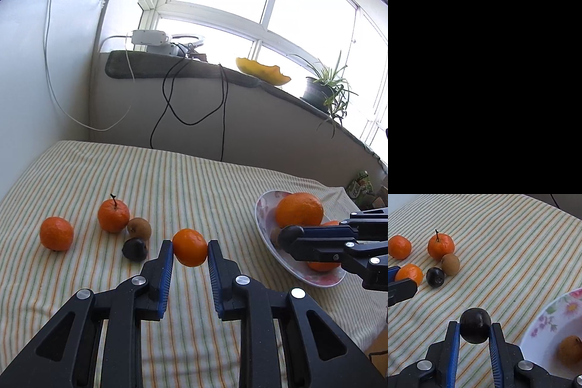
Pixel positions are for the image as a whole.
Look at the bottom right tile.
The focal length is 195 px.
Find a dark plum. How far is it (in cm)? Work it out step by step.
Pixel: (475, 325)
Edge pixels: (475, 307), (475, 344)
Apparent size = 344 - 307 = 37 px
True size ≈ 2.4 cm
Distance = focal length * true size / apparent size = 195 * 2.4 / 37 = 12.6 cm
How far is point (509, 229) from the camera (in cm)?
27.4
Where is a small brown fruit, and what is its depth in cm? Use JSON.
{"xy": [571, 351], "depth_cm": 14.2}
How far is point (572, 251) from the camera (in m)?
0.233
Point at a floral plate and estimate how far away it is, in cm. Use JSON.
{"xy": [546, 329], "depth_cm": 16.0}
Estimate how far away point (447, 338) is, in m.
0.097
